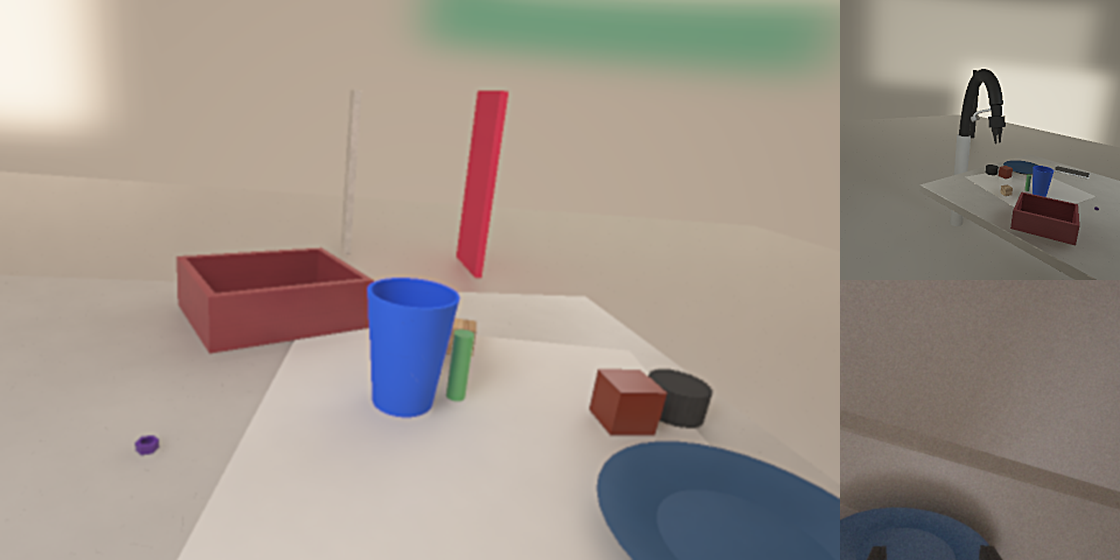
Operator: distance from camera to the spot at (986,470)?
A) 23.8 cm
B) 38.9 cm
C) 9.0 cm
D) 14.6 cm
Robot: A
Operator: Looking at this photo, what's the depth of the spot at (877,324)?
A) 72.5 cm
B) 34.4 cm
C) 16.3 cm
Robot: A
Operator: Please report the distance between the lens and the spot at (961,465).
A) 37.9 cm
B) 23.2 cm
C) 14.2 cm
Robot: B
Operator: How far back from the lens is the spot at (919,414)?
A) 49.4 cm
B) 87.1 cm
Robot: B
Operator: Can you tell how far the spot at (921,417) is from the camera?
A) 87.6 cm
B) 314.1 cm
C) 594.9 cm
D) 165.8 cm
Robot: A
